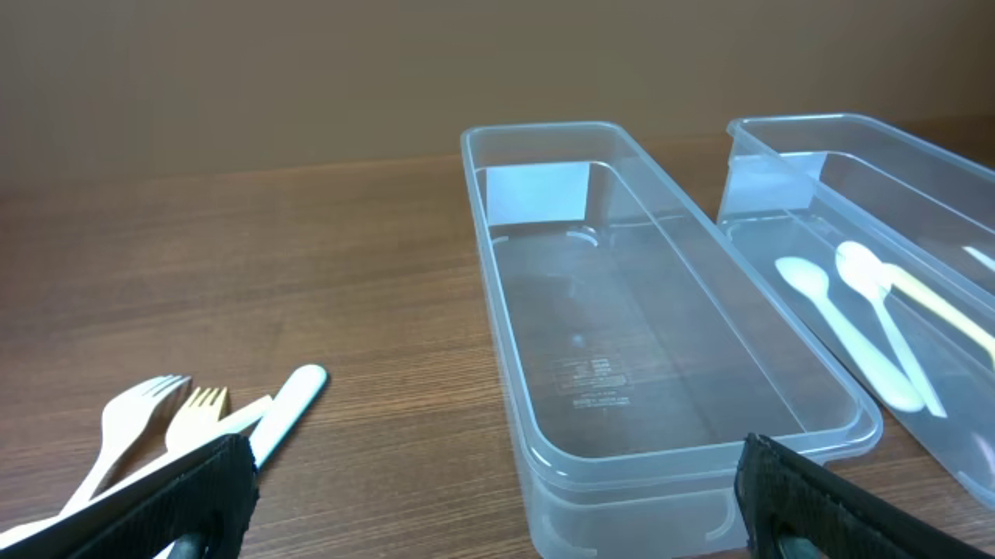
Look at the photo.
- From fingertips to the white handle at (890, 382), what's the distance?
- 12.5 inches
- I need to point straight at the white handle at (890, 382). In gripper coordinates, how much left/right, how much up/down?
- right by 9.4 inches and down by 4.6 inches
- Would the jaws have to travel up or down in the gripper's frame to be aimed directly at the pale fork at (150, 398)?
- down
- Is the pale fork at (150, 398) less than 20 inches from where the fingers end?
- yes
